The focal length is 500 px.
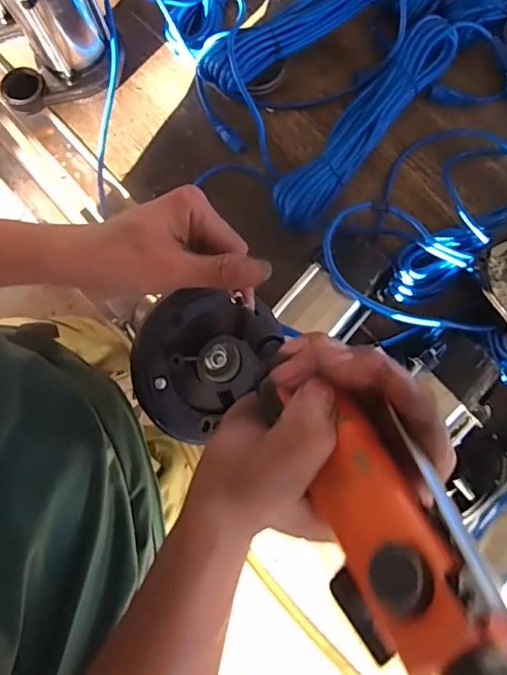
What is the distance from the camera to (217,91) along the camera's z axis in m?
0.636

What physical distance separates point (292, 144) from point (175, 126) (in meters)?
0.168

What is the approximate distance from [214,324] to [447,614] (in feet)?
0.802

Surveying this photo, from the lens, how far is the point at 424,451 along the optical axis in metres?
0.217

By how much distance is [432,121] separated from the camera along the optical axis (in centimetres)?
65.9

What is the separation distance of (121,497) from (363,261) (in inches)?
13.41

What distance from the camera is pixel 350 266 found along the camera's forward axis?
1.868ft

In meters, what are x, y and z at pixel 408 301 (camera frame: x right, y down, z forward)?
(0.183, -0.053, 0.624)

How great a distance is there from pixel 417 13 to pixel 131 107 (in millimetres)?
427

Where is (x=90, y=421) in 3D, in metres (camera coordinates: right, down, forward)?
(-0.133, 0.059, 0.426)

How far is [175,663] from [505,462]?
1.263 ft

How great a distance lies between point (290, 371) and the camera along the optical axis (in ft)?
0.789

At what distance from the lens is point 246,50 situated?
58.0cm

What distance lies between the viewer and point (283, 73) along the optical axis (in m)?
0.624

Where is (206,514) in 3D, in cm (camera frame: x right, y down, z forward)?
(-2.4, 7.9, 26.9)

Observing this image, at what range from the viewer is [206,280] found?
0.320 meters

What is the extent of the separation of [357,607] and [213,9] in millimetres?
714

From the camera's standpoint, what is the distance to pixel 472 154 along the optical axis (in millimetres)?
651
